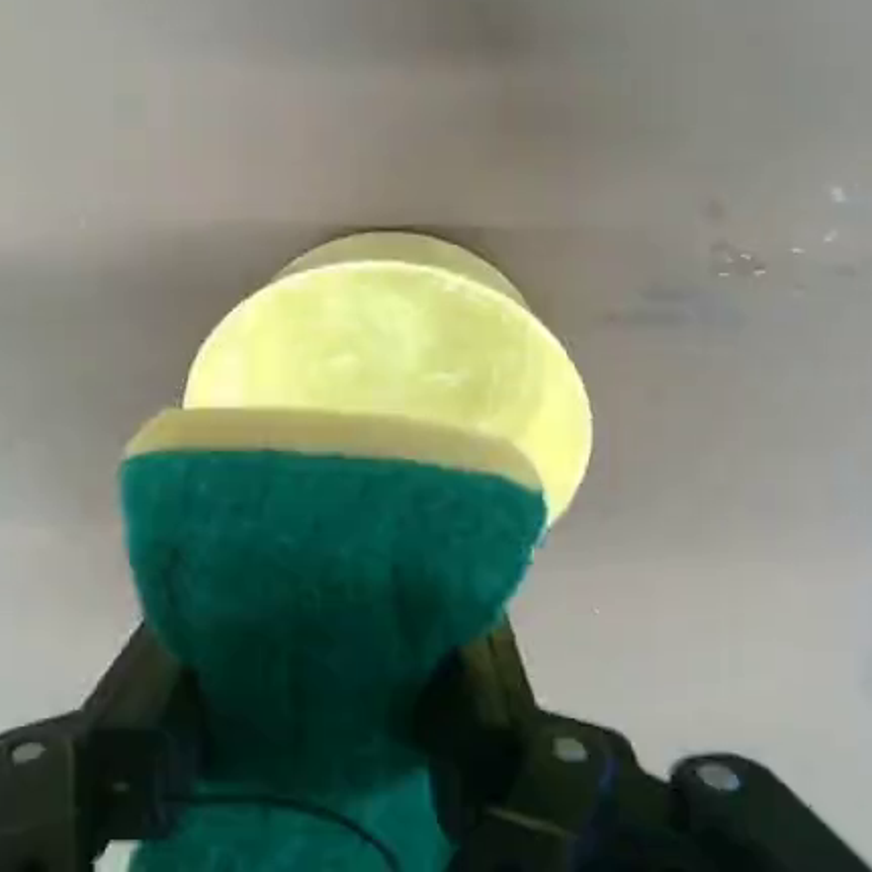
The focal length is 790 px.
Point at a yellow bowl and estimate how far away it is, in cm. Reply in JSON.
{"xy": [397, 324], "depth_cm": 20.1}
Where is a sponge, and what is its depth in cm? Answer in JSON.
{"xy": [316, 553], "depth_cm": 11.3}
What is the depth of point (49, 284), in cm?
25.6
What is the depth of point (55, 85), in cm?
21.7
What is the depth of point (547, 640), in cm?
34.6
